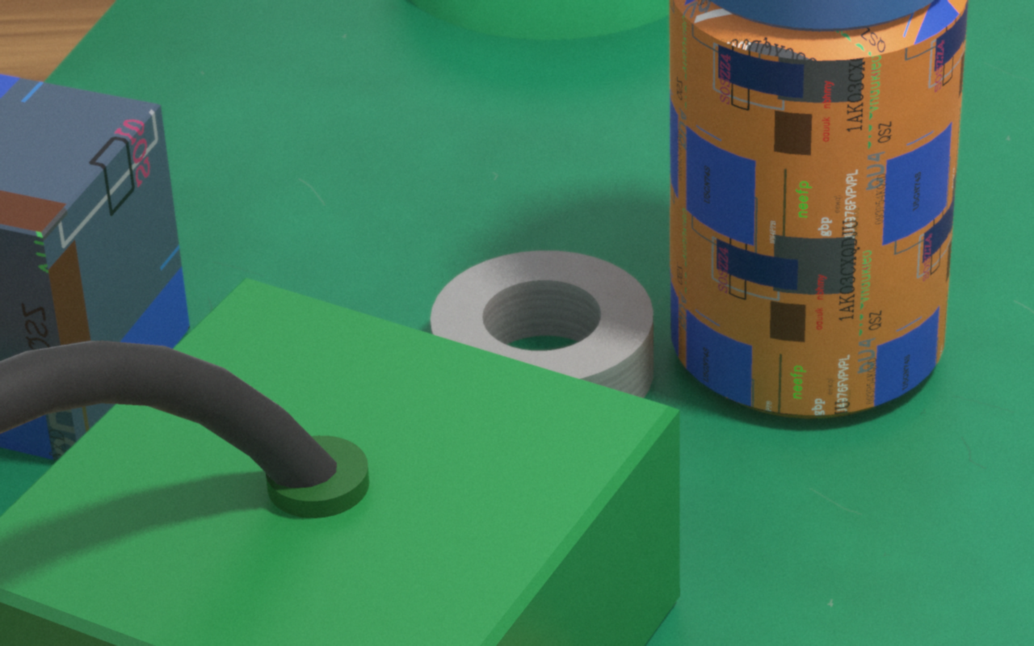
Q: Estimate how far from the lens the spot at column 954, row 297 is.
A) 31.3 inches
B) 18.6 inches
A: A)
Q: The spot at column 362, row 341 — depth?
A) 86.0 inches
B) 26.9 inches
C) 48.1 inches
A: B)
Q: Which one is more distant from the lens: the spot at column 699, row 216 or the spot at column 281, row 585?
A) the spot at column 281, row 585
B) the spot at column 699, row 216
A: B)
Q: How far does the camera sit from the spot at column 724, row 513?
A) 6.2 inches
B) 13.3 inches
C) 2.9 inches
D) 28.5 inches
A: D)
